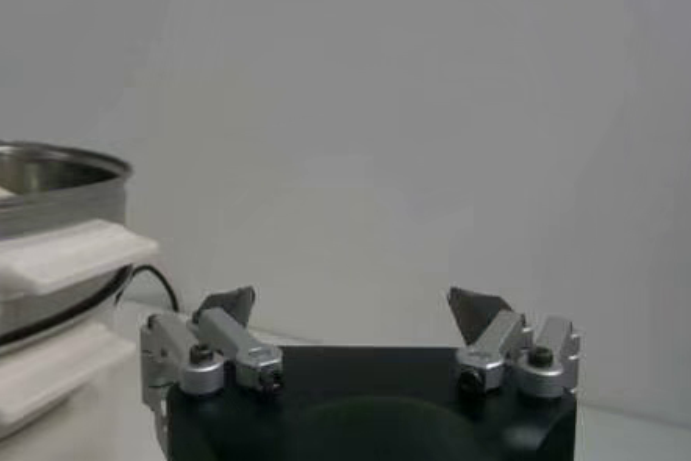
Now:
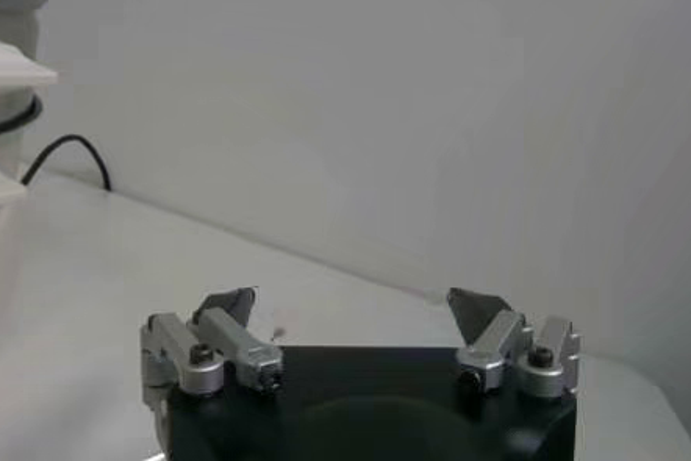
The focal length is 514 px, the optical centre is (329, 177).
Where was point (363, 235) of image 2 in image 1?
[426, 331]
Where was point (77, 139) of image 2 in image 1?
[147, 269]
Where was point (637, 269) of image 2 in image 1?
out of view
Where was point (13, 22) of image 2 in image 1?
[111, 199]
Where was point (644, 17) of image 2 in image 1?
[662, 98]
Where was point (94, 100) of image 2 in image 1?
[159, 230]
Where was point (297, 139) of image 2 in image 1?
[351, 246]
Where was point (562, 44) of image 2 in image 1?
[588, 131]
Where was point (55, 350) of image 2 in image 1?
out of view
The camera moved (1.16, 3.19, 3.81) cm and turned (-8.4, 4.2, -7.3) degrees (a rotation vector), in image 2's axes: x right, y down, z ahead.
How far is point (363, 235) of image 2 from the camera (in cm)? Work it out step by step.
In image 1: (426, 331)
Lens distortion: small
Without the rotation = (426, 331) rotated by (8.4, -4.2, 7.3) degrees = (370, 259)
Shift in y = 259 − 235 = 24 px
Pixels from centre = 259 − 177 = 82 px
Depth = (focal length × move down − pixels from centre × move ahead) / shift = (514 × 3.19 − 82 × 3.81) / 24 = (1639.66 − 312.42) / 24 = 1327.24 / 24 = 55.3 cm
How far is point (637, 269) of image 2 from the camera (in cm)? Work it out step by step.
In image 1: out of view, so can't triangulate
Depth by eye ≈ 47.5 cm
